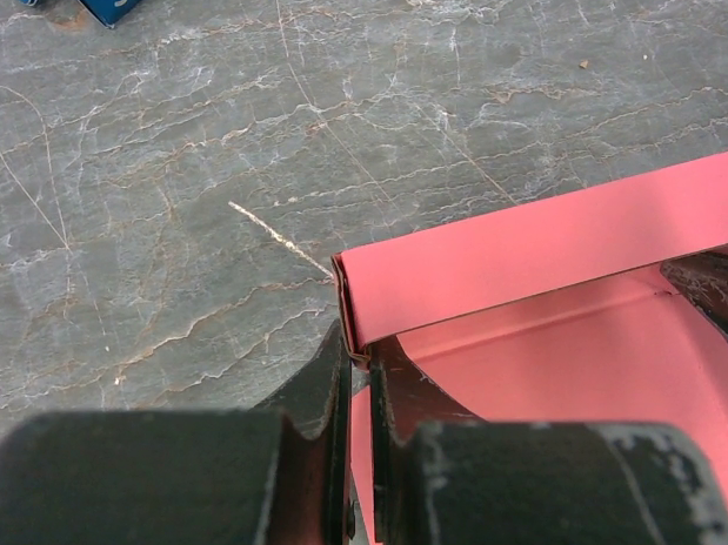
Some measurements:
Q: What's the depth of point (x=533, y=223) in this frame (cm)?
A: 10.7 cm
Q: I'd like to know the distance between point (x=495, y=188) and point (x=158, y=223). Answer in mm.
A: 148 mm
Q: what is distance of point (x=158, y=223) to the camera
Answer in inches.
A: 8.0 in
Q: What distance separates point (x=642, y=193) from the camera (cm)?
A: 10.8 cm
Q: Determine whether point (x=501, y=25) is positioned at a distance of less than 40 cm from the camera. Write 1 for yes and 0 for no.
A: 1
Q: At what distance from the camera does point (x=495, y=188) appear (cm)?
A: 19.7 cm
